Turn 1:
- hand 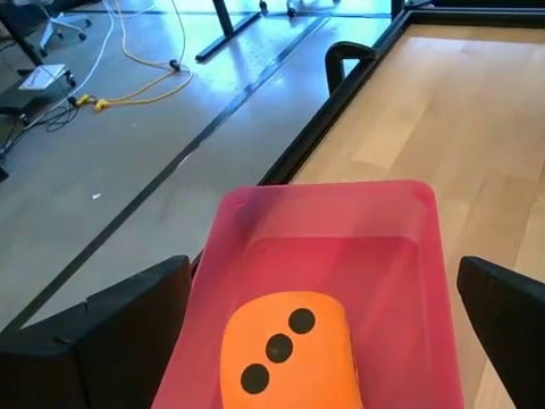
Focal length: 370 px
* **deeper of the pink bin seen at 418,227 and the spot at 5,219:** The spot at 5,219
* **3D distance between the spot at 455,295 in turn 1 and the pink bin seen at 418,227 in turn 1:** 6.9 cm
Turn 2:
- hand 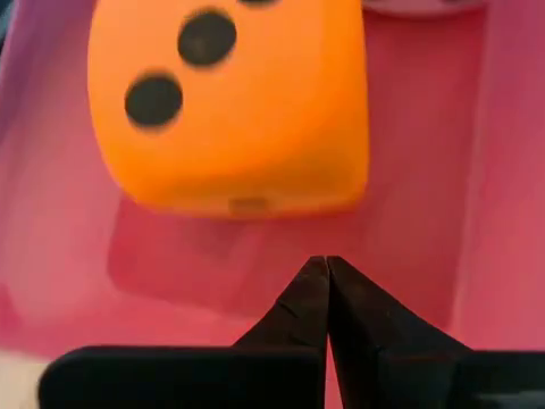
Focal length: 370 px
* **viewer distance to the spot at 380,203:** 18.1 cm
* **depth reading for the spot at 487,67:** 17.6 cm
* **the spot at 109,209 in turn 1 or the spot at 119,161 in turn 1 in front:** The spot at 109,209 in turn 1
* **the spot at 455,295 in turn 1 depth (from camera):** 31.1 cm
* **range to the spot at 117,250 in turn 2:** 19.9 cm
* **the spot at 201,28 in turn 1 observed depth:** 294.9 cm
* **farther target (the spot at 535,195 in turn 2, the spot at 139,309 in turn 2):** The spot at 139,309 in turn 2
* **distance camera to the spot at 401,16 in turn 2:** 18.7 cm
